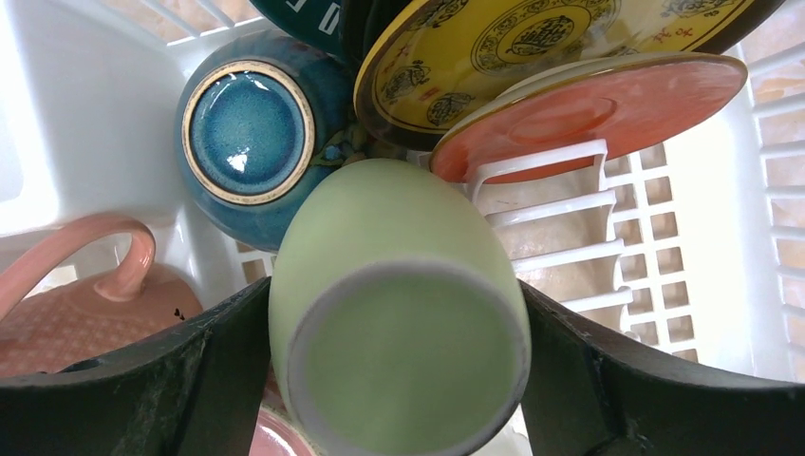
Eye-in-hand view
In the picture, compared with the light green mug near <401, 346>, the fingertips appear higher.
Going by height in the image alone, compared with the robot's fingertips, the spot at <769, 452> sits lower.
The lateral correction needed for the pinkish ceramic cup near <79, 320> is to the left.
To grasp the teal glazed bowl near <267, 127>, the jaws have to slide left.
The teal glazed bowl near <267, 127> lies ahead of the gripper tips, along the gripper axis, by 66 mm.
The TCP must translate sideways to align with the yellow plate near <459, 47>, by 25 mm to the right.
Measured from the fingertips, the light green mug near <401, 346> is 55 mm away.
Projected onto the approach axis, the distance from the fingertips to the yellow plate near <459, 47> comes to 67 mm.
